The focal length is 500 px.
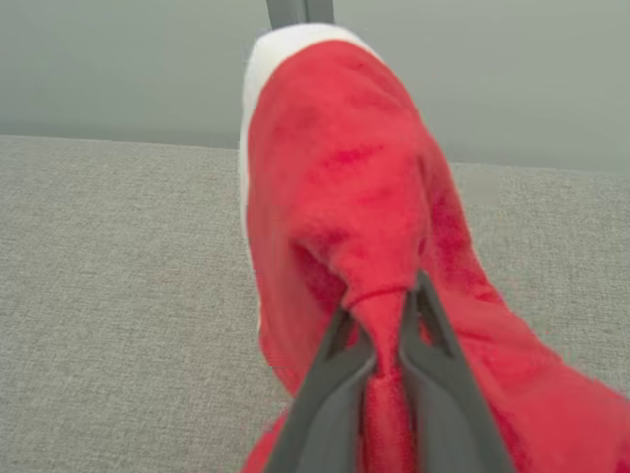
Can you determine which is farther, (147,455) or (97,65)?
(97,65)

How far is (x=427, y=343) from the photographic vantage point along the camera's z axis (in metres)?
0.081

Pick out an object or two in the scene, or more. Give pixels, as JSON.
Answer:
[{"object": "red garment", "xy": [339, 175]}]

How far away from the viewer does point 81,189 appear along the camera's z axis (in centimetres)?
32.3

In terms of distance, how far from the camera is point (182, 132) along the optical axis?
67.9 centimetres

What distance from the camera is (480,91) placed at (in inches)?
21.60

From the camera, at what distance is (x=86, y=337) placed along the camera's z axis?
0.251 metres

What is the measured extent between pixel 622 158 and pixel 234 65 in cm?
48.3

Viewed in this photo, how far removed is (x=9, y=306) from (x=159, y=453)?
0.118 m

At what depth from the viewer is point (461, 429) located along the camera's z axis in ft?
0.209

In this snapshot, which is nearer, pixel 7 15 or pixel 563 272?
pixel 563 272

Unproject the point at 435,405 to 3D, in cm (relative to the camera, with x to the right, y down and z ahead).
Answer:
(1.7, 2.4, 6.9)

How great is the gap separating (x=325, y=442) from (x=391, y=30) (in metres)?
0.516

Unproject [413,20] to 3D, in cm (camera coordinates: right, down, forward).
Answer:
(10.2, -22.0, 49.9)

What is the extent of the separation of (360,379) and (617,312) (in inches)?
8.45

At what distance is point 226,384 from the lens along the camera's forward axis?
0.750 ft

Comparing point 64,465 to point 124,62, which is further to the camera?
point 124,62

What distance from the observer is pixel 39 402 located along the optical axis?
0.233 metres
